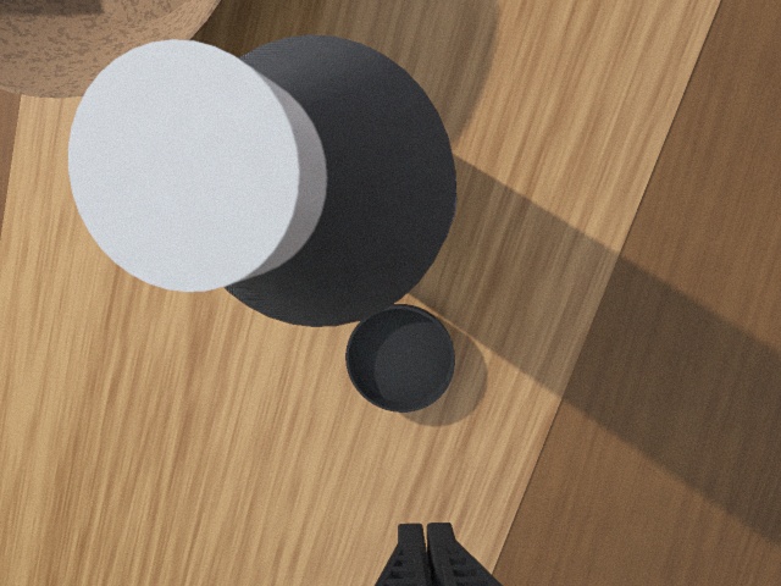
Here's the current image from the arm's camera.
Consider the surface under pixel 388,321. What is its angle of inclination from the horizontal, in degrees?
0
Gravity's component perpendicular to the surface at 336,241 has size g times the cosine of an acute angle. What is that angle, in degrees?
62
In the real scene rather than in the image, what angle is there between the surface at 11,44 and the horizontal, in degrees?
52
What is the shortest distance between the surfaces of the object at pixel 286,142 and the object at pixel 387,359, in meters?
0.02
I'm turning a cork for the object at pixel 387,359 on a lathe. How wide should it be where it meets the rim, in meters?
0.05
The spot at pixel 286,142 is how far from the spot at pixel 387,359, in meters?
0.20
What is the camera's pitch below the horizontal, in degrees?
78
